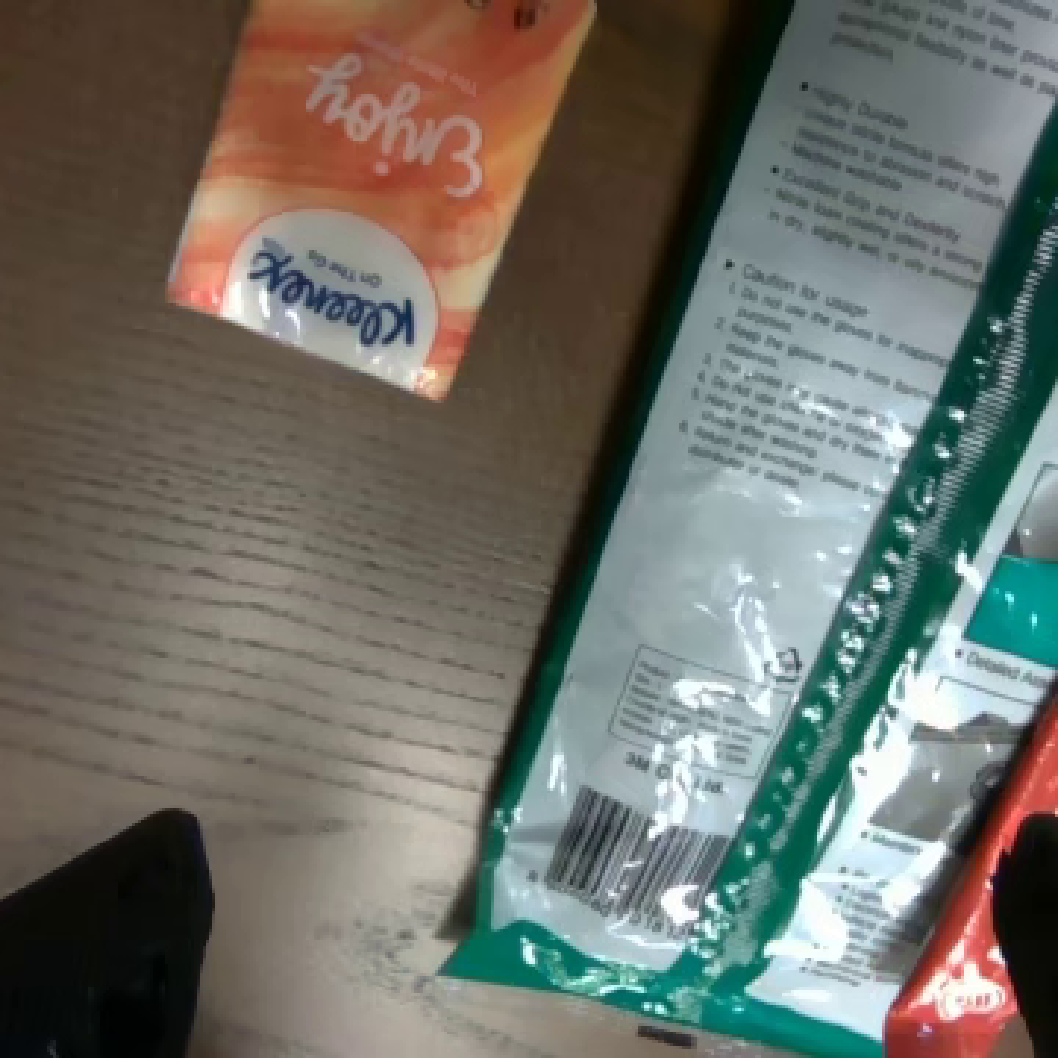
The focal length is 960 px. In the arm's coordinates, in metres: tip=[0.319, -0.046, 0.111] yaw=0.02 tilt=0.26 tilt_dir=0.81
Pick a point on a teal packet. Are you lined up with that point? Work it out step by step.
Teal packet: pixel (897, 454)
Going straight down, the gripper lands at: (487, 535)
Error right in the image ≈ 0.077 m
Error up in the image ≈ 0.023 m
Image right, in the arm's axes = (cos(yaw), sin(yaw)) = (cos(0.02), sin(0.02)) = (1.000, 0.020)
Image up, in the arm's axes = (-sin(yaw), cos(yaw)) = (-0.020, 1.000)
Move = error right · image right + error up · image up = 0.077 · (1.000, 0.020) + 0.023 · (-0.020, 1.000) = (0.077, 0.025) m
New position = tip + move = (0.319, -0.046) + (0.077, 0.025) = (0.396, -0.021) m
Length of the move = √(0.077² + 0.025²) = 0.081 m
Lined up (within 0.02 m)? 0.081 ≥ 0.02, so no
